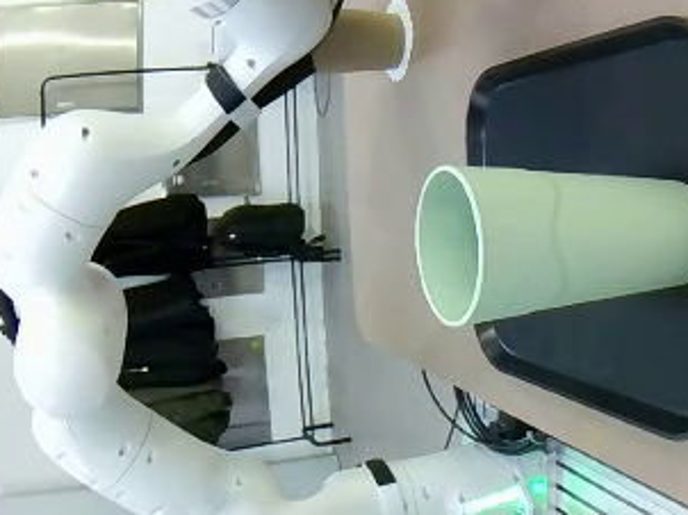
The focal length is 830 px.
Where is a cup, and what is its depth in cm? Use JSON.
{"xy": [513, 240], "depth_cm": 40.9}
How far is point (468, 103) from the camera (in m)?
0.754
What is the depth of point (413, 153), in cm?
89.4
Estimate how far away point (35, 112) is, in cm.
367.2
